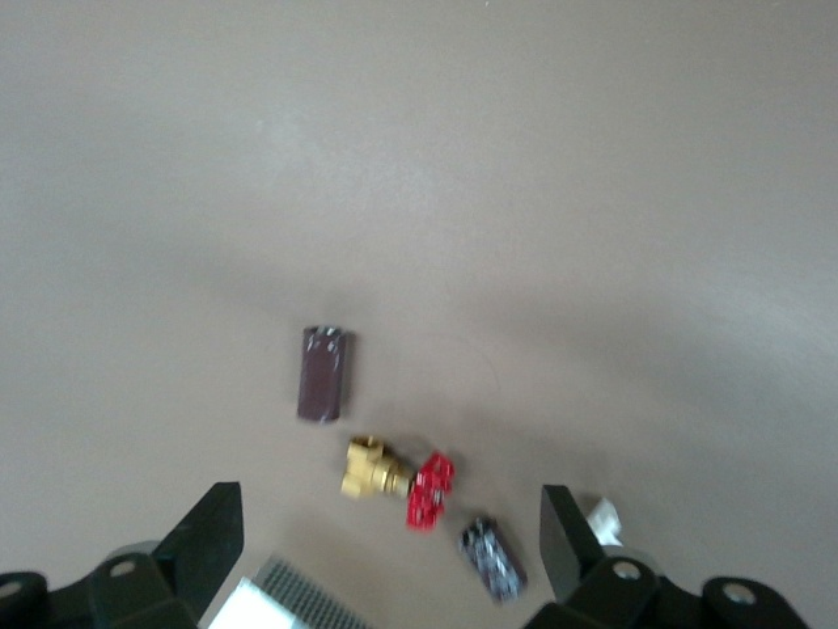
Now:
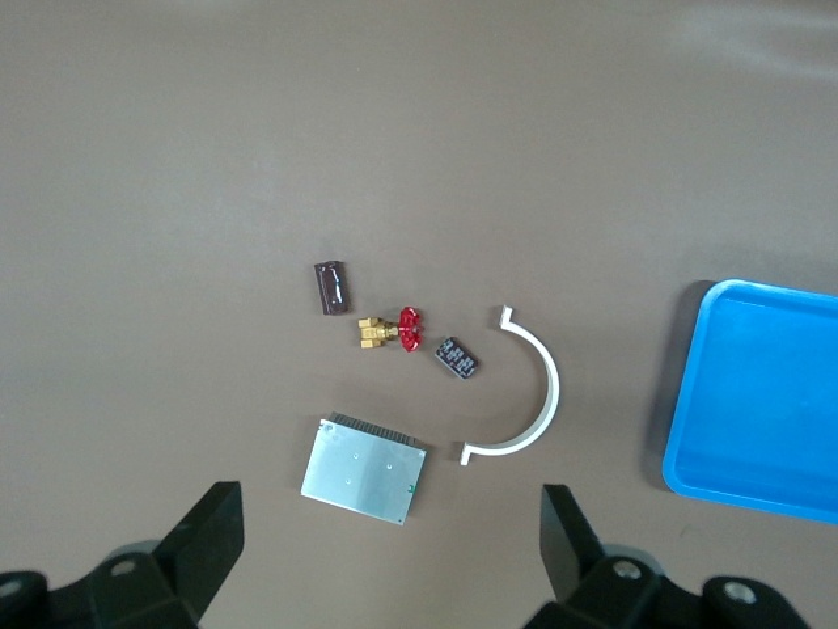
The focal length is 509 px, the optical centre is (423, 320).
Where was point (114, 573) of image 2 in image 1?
on the gripper
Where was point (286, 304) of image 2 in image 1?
[246, 369]
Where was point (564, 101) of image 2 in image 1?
out of view
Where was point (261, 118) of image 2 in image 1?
[290, 47]
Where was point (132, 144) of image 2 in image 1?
[75, 32]
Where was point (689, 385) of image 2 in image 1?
out of view
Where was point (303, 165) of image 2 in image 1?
[337, 150]
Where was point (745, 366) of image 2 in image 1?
out of view
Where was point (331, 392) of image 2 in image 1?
[279, 525]
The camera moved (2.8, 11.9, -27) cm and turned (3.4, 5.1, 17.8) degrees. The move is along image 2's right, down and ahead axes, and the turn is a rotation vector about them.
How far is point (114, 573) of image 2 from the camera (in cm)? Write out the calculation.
Same point in image 1: it moves with the camera, so can't triangulate
Estimated depth ≈ 10.2 cm
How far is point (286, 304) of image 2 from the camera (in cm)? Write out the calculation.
Same point in image 1: (246, 369)
Lens distortion: small
Corrected for the turn = (246, 369) rotated by (-3.4, -5.1, -17.8) degrees = (222, 463)
Disparity in y = 463 - 304 = 159 px
Pixels from centre = 463 - 320 = 143 px
Depth = (focal length * move down - pixels from centre * move ahead) / disparity = (509 * 11.9 - 143 * (-27)) / 159 = (6057.1 - (-3861)) / 159 = 9918.1 / 159 = 62.4 cm
